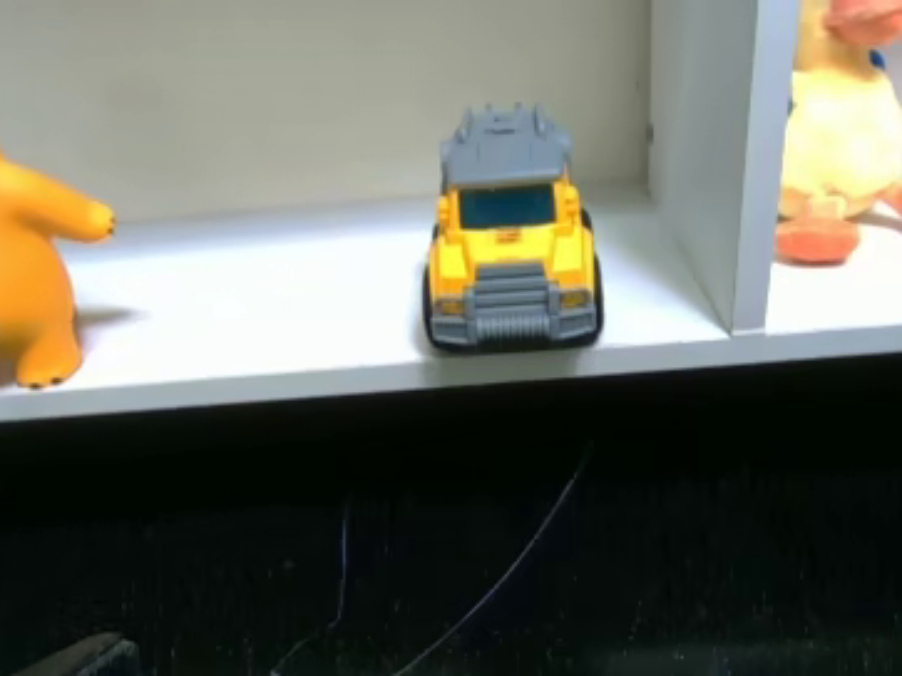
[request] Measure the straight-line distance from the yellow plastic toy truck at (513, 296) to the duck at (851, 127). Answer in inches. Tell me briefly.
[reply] Around 7.1 in.
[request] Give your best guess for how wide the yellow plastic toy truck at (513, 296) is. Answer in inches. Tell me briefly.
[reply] Something like 2.2 in.
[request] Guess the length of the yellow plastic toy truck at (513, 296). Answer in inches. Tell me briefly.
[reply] around 3.6 in
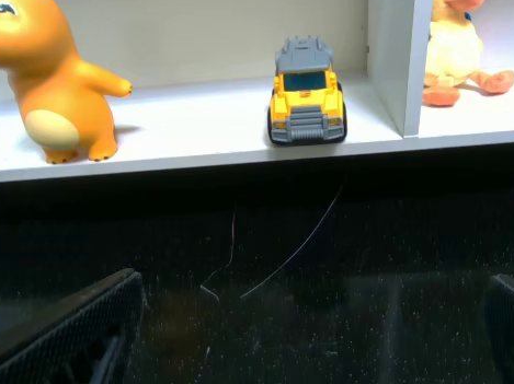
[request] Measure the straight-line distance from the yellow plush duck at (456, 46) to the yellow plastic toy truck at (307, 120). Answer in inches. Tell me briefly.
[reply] Around 7.1 in.
